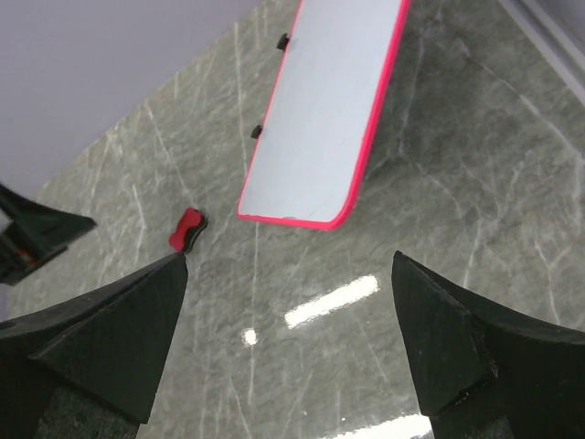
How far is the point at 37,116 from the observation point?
0.69m

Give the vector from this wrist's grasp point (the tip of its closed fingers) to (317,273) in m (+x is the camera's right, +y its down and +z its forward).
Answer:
(0.029, 0.054, 0.321)

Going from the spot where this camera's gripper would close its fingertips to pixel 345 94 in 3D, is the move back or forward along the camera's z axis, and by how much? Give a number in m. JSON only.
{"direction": "forward", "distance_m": 0.149}

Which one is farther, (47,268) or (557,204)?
(47,268)

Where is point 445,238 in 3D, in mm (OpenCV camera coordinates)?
(165, 23, 404)

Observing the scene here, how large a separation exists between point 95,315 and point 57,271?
820mm

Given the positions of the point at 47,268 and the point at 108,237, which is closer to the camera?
the point at 108,237

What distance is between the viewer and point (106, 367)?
89 millimetres

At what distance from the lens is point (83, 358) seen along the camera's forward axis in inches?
3.15

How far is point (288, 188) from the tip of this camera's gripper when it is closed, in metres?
0.21

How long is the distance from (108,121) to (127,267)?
0.33 m

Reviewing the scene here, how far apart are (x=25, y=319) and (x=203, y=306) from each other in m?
0.49

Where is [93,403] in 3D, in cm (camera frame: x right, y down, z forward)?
(-4.9, 4.4, 8.4)

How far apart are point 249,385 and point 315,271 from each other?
0.18m

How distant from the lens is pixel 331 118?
311 mm

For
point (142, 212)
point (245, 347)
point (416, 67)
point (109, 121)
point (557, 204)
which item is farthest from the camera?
point (109, 121)

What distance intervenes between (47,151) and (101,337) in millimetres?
868

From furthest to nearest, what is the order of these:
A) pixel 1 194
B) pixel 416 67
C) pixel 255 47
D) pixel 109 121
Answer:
1. pixel 109 121
2. pixel 255 47
3. pixel 416 67
4. pixel 1 194

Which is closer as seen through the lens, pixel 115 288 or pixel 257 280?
pixel 115 288

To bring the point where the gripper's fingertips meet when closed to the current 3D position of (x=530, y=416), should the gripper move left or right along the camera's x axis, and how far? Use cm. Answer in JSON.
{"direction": "right", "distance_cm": 4.6}

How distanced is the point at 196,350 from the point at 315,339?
202mm

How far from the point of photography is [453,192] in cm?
41.0

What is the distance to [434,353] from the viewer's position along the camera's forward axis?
0.10 meters

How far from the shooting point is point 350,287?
0.45 meters

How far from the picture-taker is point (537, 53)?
1.302ft

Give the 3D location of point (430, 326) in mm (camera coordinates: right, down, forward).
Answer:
(38, 32, 104)

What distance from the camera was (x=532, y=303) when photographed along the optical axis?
1.160 feet
